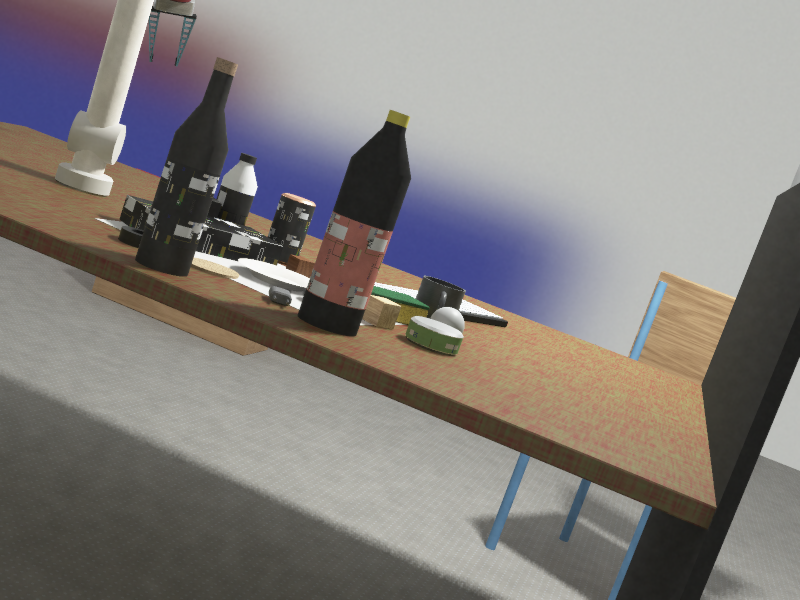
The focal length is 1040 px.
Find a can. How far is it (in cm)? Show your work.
Position in the image: (434, 336)
Edge pixels: (408, 327), (460, 344)
Apparent span = √((460 − 408)² + (344 − 327)²) = 55 px
Physical span ≈ 8.1 cm
Distance from the camera = focal length × physical span / apparent span = 1040 × 8.1 / 55 = 153.2 cm
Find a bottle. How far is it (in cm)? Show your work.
Position in the image: (359, 231)
Edge pixels: (325, 329), (400, 113)
Apparent span = √((400 − 325)² + (329 − 113)²) = 229 px
Physical span ≈ 31.0 cm
Distance from the camera = focal length × physical span / apparent span = 1040 × 31.0 / 229 = 140.8 cm
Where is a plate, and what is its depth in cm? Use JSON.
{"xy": [277, 274], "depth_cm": 172.0}
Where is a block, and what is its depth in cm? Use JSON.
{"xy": [381, 312], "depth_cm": 158.9}
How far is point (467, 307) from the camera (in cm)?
206.6
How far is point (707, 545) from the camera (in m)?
1.200
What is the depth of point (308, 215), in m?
1.896
